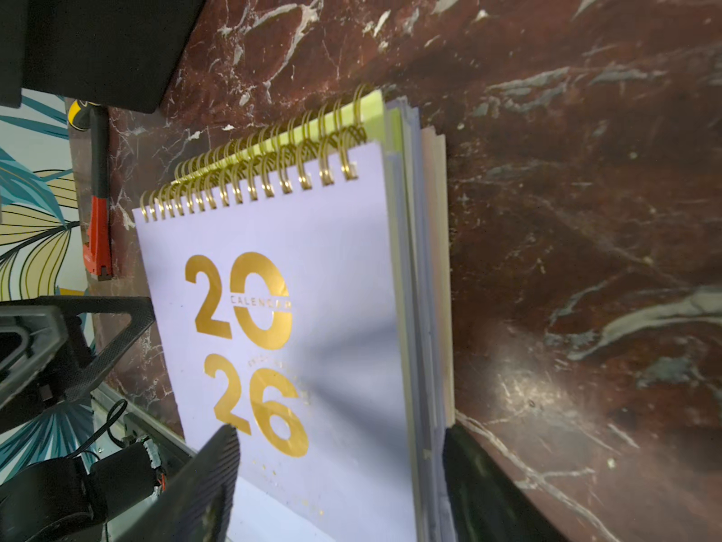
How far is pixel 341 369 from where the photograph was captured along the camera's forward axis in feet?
0.38

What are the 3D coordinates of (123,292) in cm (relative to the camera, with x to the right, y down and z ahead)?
(-34.0, 2.9, 41.0)

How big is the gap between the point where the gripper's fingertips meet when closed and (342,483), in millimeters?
47

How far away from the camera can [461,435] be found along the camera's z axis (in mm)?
89

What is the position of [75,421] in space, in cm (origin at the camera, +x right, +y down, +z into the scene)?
(-54.9, 27.0, 54.6)

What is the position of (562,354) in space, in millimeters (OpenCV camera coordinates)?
(82, 32, 133)

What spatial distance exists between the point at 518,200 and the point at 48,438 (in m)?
0.81

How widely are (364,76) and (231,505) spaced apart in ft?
0.61

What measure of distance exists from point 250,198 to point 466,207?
0.10 meters

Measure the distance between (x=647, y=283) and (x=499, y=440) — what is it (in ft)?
0.28

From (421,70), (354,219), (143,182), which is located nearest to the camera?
(354,219)

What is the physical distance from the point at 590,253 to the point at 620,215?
0.050ft

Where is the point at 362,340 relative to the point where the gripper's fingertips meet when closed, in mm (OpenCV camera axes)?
(7, -26, 15)

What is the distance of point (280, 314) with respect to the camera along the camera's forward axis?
0.412ft

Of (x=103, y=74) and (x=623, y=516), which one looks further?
(x=103, y=74)

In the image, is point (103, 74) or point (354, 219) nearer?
point (354, 219)

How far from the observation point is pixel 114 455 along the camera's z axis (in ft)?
1.15

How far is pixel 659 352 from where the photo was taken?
117mm

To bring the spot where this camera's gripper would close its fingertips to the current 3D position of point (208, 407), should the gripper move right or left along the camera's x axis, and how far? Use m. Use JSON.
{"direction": "left", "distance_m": 0.081}

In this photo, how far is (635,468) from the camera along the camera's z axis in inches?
4.89

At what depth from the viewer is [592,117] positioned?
0.12 m

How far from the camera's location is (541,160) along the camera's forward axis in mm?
129

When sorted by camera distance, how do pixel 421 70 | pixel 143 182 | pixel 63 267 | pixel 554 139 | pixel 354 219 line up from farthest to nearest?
pixel 63 267 > pixel 143 182 > pixel 421 70 > pixel 554 139 > pixel 354 219

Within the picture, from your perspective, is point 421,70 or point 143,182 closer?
point 421,70

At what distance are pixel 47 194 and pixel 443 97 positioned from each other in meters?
0.70

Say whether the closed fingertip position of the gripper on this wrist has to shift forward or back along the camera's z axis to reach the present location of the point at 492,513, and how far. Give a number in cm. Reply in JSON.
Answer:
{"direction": "back", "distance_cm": 2.5}

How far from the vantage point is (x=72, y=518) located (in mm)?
278
